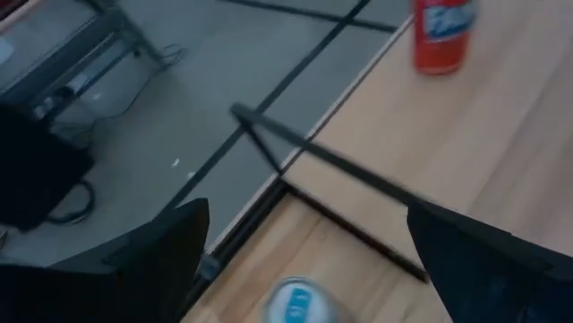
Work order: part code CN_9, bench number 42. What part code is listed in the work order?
The part code listed is CN_9.

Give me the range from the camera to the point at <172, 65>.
95.6 inches

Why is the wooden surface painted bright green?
It isn't green; the surface is a light, pinkish-tan wood colour.

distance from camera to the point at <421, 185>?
12.0 inches

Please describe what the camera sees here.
A dim, slightly blurry view looks down on a light wooden surface with a dark, thin-barred frame along its edge. A red cylindrical item stands near the top, a round whitish item with a blue patch is at the bottom, and dark gripper parts show in the lower corners. Beyond the surface is a grey floor with dark equipment and cables on the left.

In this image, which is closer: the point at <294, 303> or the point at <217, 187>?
the point at <294, 303>

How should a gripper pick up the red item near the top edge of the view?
Close the jaws gently around its sides and lift it straight up, so it isn't crushed or tipped over.

